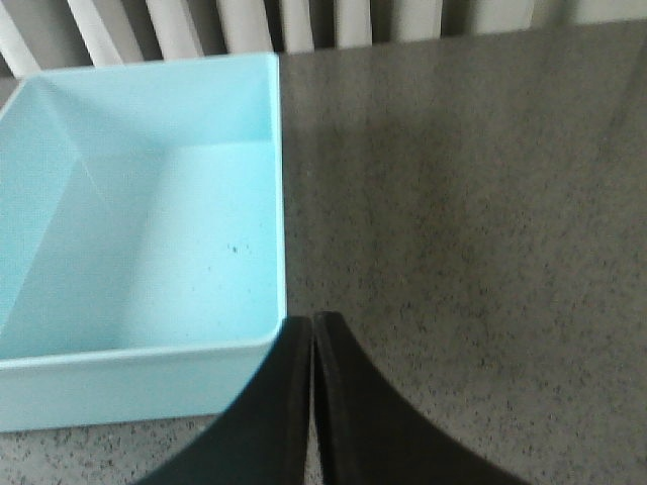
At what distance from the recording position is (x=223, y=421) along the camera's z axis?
2.82 inches

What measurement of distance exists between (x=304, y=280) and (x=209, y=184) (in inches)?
6.15

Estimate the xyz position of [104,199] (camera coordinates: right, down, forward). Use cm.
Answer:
(-21.3, -2.0, 48.5)

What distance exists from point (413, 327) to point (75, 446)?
24.1 cm

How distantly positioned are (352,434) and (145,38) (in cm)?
71.1

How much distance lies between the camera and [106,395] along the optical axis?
11.22 inches

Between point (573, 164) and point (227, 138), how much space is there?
350mm

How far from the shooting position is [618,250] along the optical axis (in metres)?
0.41

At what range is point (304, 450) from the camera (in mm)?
77

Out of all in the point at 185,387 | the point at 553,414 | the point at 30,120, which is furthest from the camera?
the point at 30,120

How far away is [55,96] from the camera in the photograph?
485mm

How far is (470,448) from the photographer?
12.16 inches

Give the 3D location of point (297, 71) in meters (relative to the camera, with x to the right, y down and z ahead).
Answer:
(-0.034, -0.192, 0.641)

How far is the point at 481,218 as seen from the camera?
44.1 centimetres

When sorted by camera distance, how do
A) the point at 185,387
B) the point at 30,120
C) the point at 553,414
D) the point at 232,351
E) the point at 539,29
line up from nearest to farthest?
the point at 232,351
the point at 185,387
the point at 553,414
the point at 30,120
the point at 539,29

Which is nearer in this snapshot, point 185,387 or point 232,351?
point 232,351

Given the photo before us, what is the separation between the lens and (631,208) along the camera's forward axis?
17.20 inches

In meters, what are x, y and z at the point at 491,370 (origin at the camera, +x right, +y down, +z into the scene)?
(0.115, 0.103, 0.343)

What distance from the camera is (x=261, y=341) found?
25.0cm

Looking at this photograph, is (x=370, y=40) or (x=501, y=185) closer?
(x=501, y=185)

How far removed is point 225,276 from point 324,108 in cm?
25.7

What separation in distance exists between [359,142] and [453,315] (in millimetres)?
226

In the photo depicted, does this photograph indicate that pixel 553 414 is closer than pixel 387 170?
Yes
